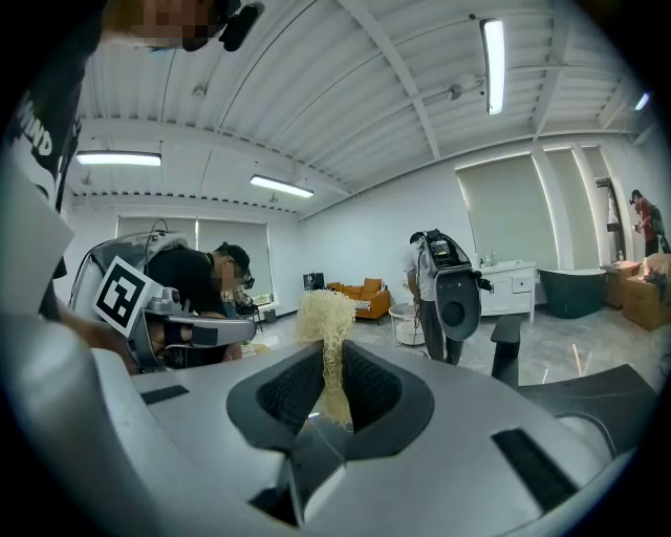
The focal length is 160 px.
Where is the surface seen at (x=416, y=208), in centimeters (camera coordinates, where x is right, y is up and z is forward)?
(146.0, 102.5, 258.9)

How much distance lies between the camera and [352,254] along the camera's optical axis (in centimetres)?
350.0

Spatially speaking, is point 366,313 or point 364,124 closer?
point 364,124

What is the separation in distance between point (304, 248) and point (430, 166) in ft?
11.768

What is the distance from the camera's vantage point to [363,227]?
10.829ft

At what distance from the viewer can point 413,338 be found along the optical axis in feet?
5.412

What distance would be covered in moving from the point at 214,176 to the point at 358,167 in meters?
2.521

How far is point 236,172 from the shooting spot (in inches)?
85.85

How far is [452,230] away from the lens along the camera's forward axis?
88.37 inches

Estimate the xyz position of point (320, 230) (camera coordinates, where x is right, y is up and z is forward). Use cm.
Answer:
(-40.1, 90.8, 405.8)

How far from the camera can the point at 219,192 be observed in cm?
258.4

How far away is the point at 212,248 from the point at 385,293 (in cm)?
374.4

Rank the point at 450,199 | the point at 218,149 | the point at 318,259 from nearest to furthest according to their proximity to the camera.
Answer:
the point at 218,149 < the point at 450,199 < the point at 318,259

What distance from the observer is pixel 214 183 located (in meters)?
2.254

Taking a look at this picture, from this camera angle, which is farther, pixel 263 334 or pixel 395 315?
pixel 263 334

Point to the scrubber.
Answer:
(326, 313)

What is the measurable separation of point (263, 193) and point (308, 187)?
38.62 inches

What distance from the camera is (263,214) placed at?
3767 mm
